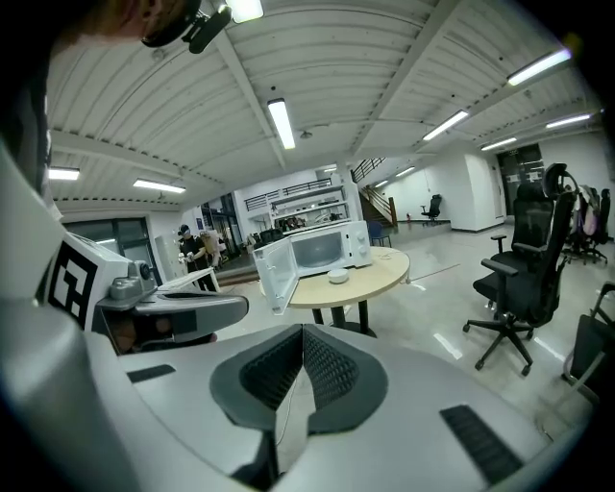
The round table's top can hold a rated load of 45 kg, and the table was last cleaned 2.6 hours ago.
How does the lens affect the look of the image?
Wide fisheye distortion with dark corners.
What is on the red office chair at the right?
The office chair at the right is black, not red, and its seat looks empty.
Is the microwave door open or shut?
The microwave door is open.
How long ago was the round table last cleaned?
The round table was last cleaned 2.6 hours ago.
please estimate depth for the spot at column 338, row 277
0.67m
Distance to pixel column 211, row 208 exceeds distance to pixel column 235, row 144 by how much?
2.54m
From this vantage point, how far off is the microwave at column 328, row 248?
1.03m
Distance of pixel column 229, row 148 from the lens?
2.26m
